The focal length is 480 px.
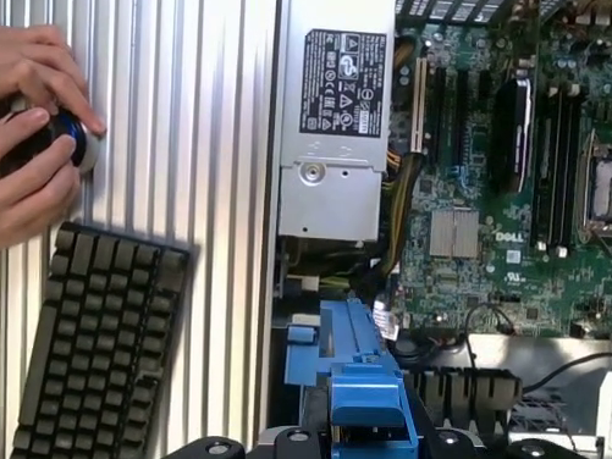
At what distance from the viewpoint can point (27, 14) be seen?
19.08 inches

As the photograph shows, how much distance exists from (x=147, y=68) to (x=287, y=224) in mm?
272

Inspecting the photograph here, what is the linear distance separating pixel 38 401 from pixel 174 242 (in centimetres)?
19.3

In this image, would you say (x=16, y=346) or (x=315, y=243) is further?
(x=16, y=346)

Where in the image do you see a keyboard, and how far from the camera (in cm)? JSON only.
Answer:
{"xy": [94, 359], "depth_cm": 44.4}

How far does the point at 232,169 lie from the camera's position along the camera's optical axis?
47.8cm

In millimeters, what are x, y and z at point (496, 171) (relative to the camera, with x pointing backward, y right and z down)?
(-409, 164, -50)

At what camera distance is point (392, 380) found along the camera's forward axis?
12.7cm

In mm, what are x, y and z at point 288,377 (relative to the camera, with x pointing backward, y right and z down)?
(-313, -11, 98)

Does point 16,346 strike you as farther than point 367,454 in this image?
Yes

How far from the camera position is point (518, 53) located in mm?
394

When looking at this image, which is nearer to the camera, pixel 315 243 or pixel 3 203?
pixel 315 243

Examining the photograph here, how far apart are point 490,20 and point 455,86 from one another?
0.07 metres

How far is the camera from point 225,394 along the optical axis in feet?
1.56

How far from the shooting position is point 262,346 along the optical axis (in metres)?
0.30

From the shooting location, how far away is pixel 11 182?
0.41 meters

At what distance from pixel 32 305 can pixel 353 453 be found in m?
0.47

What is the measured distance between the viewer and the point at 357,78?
303 millimetres
